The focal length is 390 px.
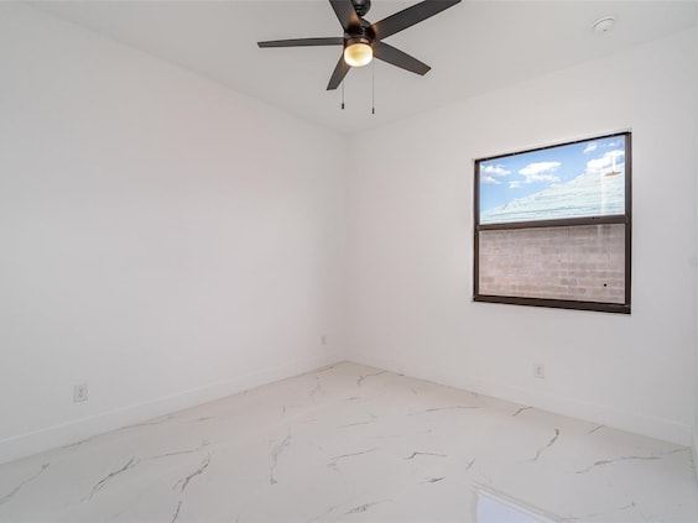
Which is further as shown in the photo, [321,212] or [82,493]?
[321,212]

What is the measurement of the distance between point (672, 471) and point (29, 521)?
349 cm

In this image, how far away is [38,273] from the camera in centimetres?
245

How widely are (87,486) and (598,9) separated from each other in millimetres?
4132

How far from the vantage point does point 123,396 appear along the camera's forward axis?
112 inches

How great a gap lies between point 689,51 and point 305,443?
3.70 metres

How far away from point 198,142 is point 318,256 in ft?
5.81

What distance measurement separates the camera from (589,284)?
3.15 meters

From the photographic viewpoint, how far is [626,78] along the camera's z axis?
115 inches

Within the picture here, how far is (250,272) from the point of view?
3721 millimetres

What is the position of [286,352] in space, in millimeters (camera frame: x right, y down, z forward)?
(-659, 956, 4063)

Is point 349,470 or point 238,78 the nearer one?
point 349,470

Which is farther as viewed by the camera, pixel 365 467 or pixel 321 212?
pixel 321 212

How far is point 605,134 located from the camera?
3031mm

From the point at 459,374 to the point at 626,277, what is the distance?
5.30 feet

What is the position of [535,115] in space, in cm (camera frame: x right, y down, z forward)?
(158, -124, 337)

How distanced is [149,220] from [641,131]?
12.1 ft

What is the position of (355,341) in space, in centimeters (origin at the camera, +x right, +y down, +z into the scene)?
(7, 96, 468)

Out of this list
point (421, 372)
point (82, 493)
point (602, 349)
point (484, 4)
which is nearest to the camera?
point (82, 493)

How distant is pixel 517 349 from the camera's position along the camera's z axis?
3.45 m

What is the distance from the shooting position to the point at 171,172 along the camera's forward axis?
10.2ft

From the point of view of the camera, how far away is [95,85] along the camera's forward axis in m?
2.68

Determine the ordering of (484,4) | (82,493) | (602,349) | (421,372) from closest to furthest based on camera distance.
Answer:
1. (82,493)
2. (484,4)
3. (602,349)
4. (421,372)
